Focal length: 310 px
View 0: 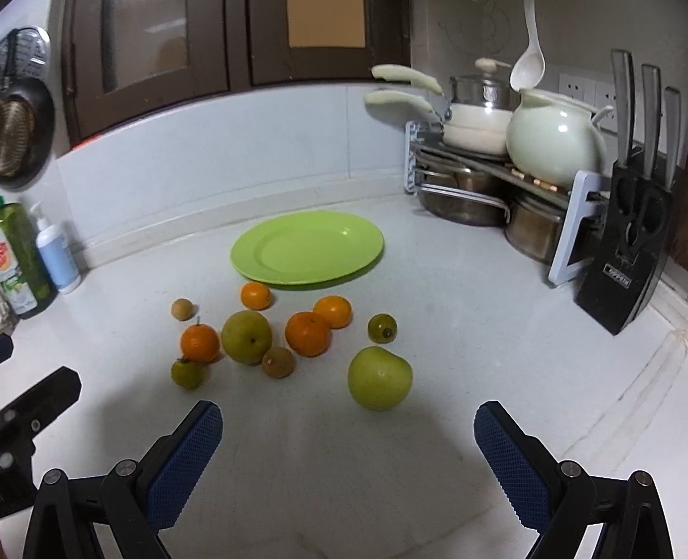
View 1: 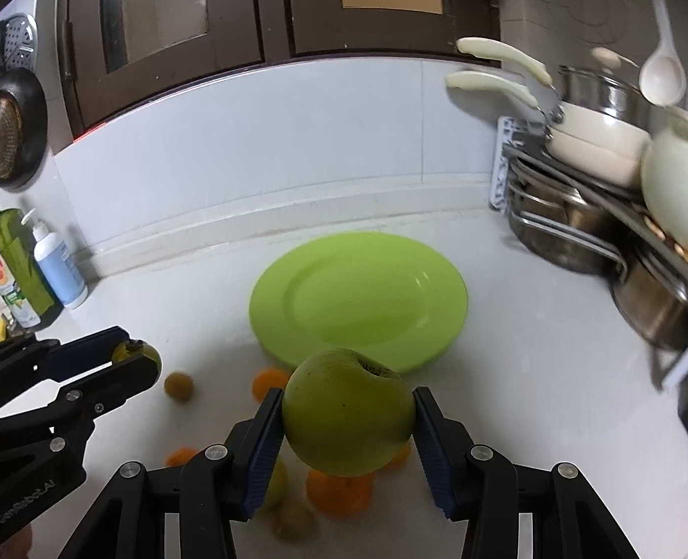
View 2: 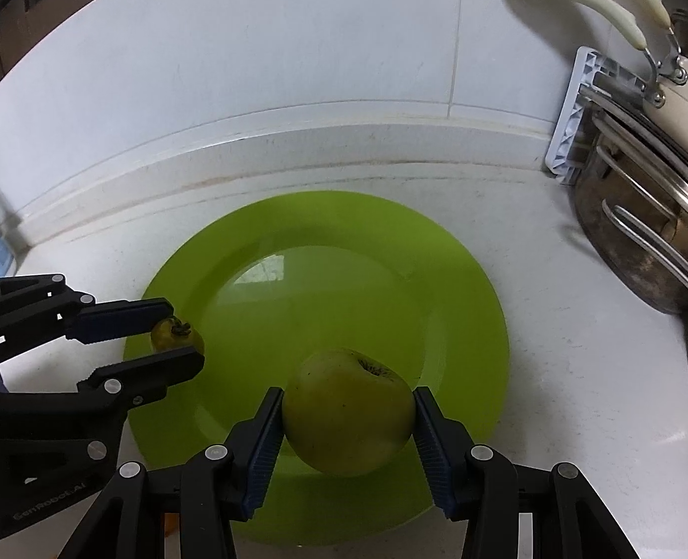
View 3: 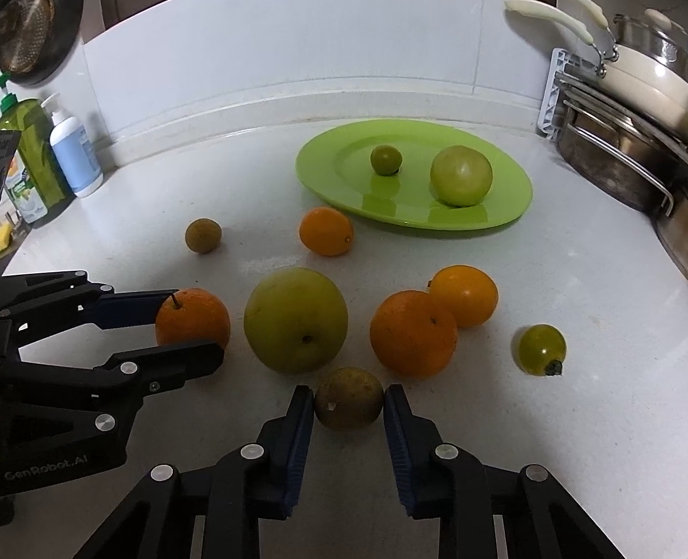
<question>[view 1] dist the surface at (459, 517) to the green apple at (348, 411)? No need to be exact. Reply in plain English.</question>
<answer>Close to 5 centimetres.</answer>
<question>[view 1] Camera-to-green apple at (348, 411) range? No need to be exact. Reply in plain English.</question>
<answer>Close to 9 centimetres.</answer>
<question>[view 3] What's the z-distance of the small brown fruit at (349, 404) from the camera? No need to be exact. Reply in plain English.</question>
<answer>Estimated at 10 centimetres.</answer>
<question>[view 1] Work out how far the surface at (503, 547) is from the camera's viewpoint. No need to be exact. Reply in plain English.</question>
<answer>The surface at (503, 547) sits about 4 centimetres away.</answer>
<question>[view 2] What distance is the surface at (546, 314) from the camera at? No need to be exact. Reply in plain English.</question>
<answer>The camera is 17 centimetres from the surface at (546, 314).</answer>
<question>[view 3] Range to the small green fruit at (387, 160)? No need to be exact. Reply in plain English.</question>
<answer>Its depth is about 25 centimetres.</answer>
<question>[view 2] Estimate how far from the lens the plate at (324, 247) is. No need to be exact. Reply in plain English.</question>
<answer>It's roughly 21 centimetres from the lens.</answer>
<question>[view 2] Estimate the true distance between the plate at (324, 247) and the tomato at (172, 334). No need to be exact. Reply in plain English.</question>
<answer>Around 11 centimetres, point to point.</answer>
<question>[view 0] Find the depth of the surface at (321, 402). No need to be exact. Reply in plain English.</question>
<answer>I'd estimate 24 centimetres.</answer>
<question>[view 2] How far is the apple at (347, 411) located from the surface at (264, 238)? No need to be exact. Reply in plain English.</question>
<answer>It comes to 15 centimetres.</answer>
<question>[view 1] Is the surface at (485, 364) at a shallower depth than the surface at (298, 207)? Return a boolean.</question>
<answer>True</answer>
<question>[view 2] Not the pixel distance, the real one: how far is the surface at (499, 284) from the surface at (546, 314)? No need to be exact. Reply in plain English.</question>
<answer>Looks like 4 centimetres.</answer>
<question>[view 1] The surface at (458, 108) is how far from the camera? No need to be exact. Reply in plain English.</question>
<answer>Roughly 39 centimetres.</answer>
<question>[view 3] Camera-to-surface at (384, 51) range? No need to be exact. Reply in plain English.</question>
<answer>The depth is 34 centimetres.</answer>
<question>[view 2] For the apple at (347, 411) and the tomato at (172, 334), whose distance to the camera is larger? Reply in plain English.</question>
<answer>The farther one is the tomato.</answer>
